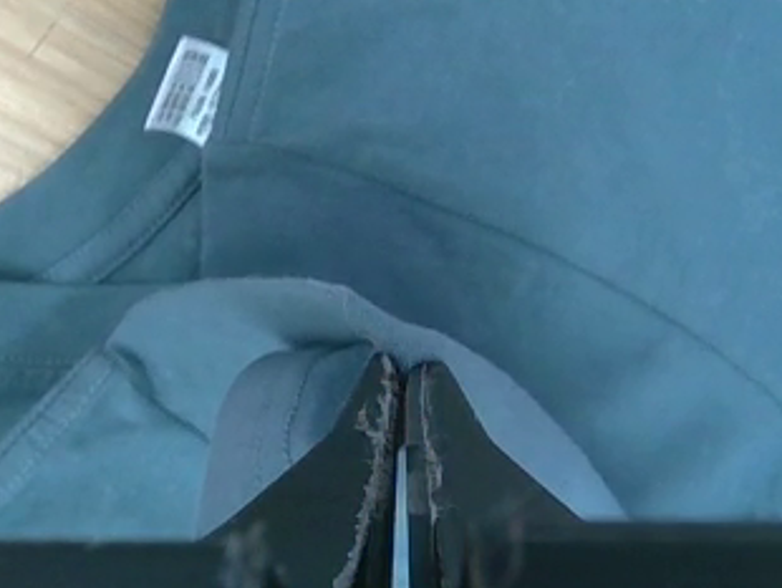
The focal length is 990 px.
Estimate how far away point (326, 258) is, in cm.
26.9
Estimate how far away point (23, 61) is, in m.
0.26
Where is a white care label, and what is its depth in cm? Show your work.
Pixel: (190, 89)
Opposite edges: (175, 134), (206, 40)
Size in pixels = sqrt((206 - 175)**2 + (134 - 40)**2) = 99 px
Actual size ~ 2.6 cm
Depth = focal length * actual size / size in pixels = 990 * 2.6 / 99 = 26.0 cm
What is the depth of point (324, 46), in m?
0.26
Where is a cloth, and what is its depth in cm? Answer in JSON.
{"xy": [520, 114], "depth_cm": 27.2}
